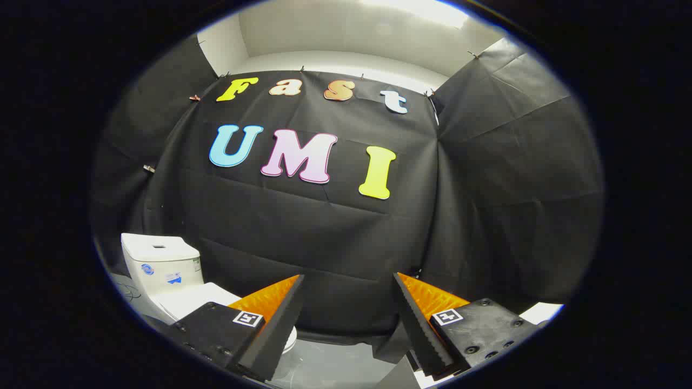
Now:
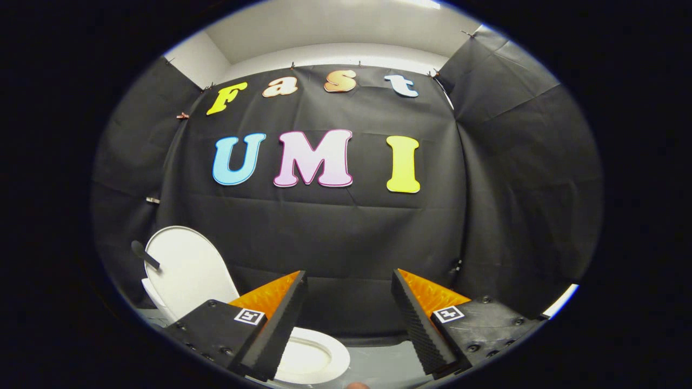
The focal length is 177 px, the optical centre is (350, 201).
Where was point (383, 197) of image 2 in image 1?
[354, 198]
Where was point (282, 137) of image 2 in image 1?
[276, 132]
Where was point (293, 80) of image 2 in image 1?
[298, 83]
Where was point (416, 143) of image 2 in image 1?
[393, 156]
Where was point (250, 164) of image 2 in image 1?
[243, 151]
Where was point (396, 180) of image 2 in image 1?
[368, 185]
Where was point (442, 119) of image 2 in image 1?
[424, 137]
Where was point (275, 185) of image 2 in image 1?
[261, 172]
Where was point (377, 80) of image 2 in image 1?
[372, 93]
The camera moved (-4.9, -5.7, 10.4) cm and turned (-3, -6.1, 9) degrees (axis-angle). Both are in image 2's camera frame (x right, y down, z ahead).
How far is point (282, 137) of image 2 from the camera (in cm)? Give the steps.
Match in image 1: (276, 132)
Lens distortion: too large to triangulate
Estimated depth ≈ 80.4 cm
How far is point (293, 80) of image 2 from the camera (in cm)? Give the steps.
Match in image 1: (298, 83)
Lens distortion: too large to triangulate
Estimated depth ≈ 87.9 cm
